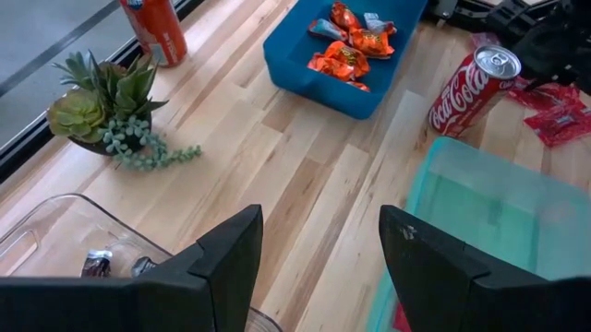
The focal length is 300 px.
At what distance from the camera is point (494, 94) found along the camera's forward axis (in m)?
0.355

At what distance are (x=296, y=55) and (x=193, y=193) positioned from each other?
28.7 centimetres

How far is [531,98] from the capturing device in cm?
48.9

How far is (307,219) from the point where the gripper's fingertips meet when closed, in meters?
0.272

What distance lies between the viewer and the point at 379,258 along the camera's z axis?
1.179 ft

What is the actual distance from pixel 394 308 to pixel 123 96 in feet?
1.260

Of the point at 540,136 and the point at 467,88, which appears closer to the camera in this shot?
the point at 467,88

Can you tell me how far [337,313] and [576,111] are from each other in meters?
0.491

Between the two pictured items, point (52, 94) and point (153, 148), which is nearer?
point (153, 148)

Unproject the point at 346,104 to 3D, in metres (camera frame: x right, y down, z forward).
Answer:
(0.072, -0.093, 0.434)

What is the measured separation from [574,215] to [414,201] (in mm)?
188

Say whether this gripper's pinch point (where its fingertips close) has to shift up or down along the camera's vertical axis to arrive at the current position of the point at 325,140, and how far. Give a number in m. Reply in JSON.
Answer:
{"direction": "up", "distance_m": 0.060}

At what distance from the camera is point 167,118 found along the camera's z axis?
0.435 meters

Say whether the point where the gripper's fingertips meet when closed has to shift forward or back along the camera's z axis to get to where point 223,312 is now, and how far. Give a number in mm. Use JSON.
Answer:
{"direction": "back", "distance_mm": 46}

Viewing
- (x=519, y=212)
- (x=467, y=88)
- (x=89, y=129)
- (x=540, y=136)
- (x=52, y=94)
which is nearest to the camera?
(x=89, y=129)

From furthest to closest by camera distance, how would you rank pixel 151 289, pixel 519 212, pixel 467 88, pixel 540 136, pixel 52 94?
pixel 52 94
pixel 540 136
pixel 519 212
pixel 467 88
pixel 151 289

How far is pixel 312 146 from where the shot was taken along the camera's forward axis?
0.427m

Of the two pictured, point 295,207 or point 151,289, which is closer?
point 151,289

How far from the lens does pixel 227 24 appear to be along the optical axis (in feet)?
1.760

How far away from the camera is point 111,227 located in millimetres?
359

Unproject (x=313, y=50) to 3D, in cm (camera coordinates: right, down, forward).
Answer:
(2.8, -20.5, 51.6)

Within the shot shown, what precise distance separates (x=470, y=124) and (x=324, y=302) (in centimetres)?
30.6

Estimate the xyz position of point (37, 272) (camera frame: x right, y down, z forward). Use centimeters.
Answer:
(-29.1, 11.6, 33.1)

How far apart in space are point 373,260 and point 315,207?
0.095 metres

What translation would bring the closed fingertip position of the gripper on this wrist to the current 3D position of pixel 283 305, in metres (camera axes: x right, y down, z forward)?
(-0.025, 0.133, 0.220)

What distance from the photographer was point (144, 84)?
34.0 centimetres

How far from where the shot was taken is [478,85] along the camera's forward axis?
0.353 m
